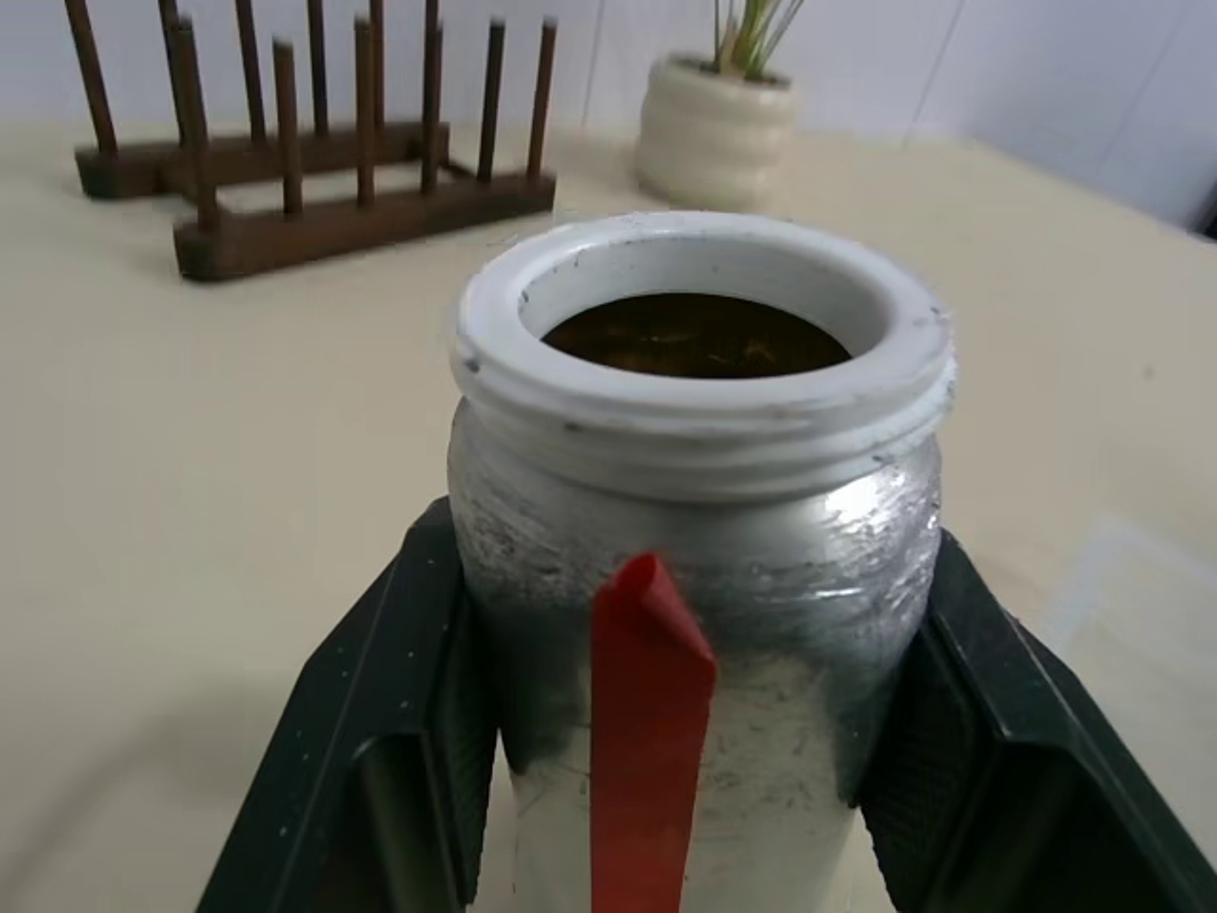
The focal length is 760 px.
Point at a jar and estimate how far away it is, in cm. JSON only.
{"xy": [784, 489], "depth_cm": 5.5}
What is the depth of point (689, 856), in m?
0.07
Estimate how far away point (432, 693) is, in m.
0.06
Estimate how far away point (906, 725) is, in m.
0.07
